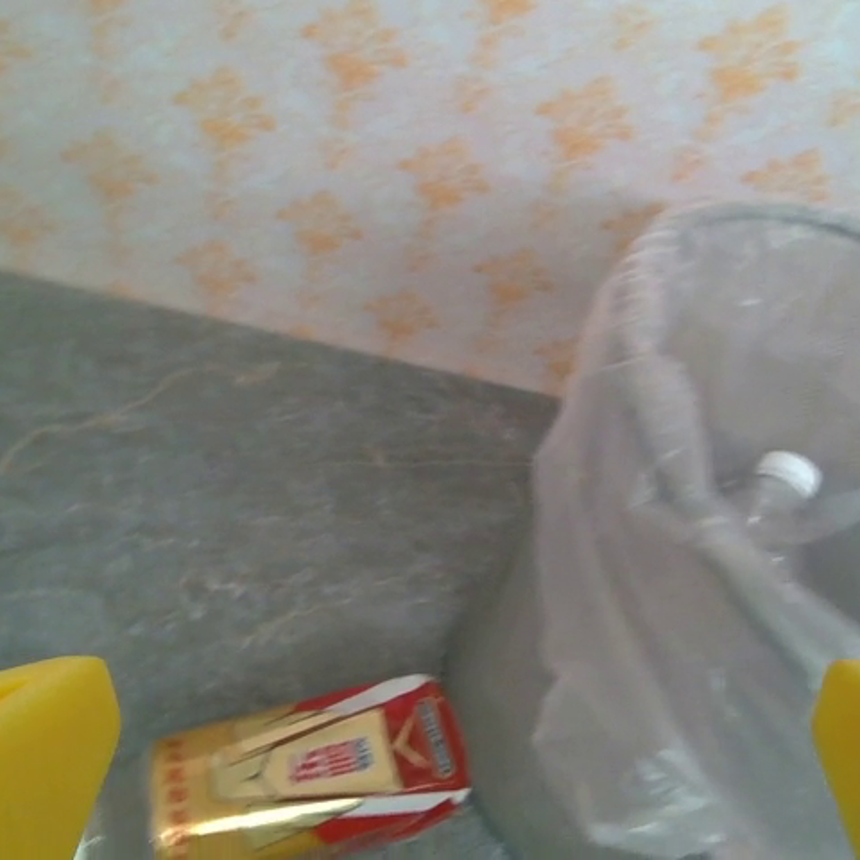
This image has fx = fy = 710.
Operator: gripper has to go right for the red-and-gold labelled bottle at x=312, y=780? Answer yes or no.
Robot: no
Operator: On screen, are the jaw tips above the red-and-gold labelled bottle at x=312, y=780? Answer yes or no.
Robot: yes
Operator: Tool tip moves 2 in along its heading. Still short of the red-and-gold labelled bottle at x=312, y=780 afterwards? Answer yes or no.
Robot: yes
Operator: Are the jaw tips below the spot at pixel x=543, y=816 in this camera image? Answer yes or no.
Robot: no
